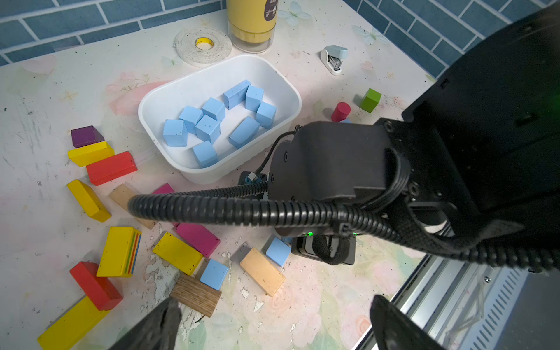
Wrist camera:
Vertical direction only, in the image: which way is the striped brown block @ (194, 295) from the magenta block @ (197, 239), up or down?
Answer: down
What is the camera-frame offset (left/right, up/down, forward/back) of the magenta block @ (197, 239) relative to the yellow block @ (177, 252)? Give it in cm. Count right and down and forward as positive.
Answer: (2.3, -1.3, 1.2)
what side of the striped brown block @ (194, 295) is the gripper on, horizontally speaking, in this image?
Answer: right
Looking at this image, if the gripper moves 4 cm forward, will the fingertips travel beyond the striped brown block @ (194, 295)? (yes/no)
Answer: no
